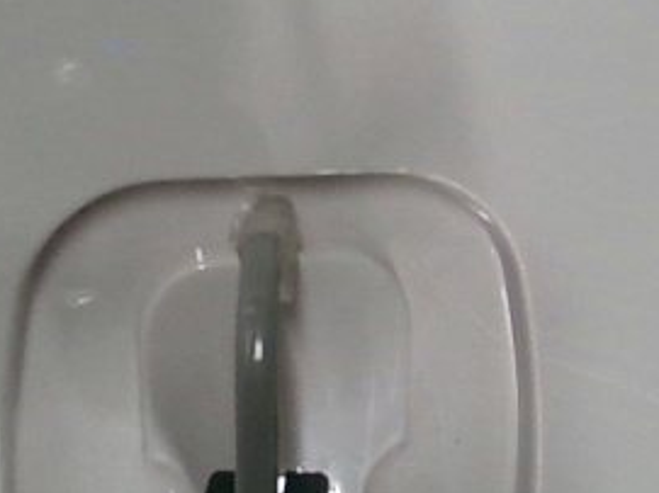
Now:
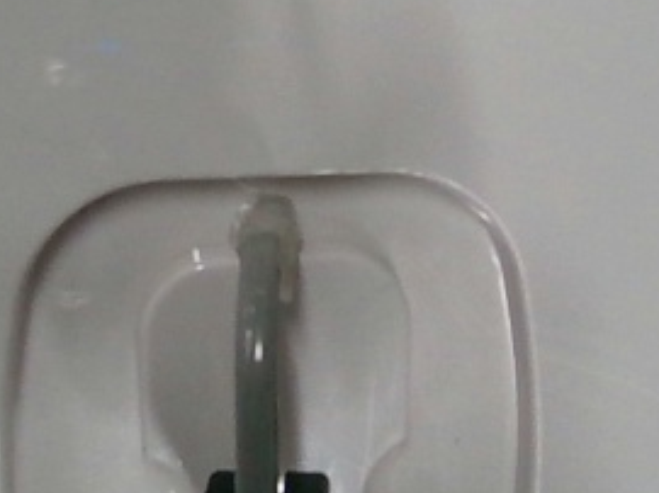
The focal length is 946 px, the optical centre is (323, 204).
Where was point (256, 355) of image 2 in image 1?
moved
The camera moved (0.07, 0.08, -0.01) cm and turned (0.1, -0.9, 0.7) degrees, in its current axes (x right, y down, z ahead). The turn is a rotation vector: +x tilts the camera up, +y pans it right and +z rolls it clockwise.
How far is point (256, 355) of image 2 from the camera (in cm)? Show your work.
Match in image 1: it moved, so can't triangulate
Estimated depth ≈ 24.0 cm
